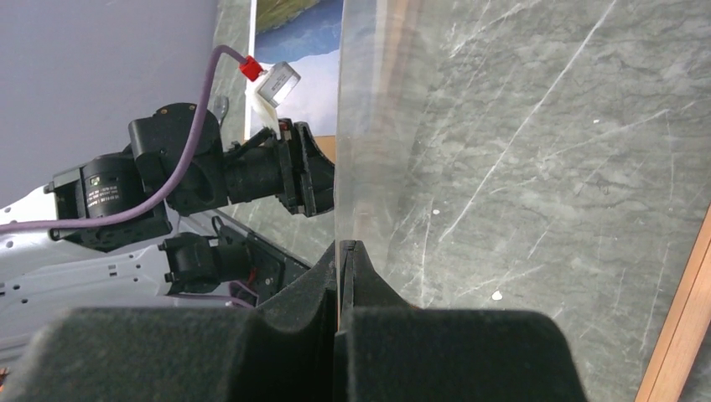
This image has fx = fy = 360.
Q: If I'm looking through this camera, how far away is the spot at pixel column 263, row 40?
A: 24.0 inches
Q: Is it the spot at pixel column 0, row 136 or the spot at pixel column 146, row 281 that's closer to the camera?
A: the spot at pixel column 146, row 281
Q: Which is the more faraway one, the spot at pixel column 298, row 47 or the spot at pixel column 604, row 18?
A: the spot at pixel column 298, row 47
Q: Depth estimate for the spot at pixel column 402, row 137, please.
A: 17.2 inches
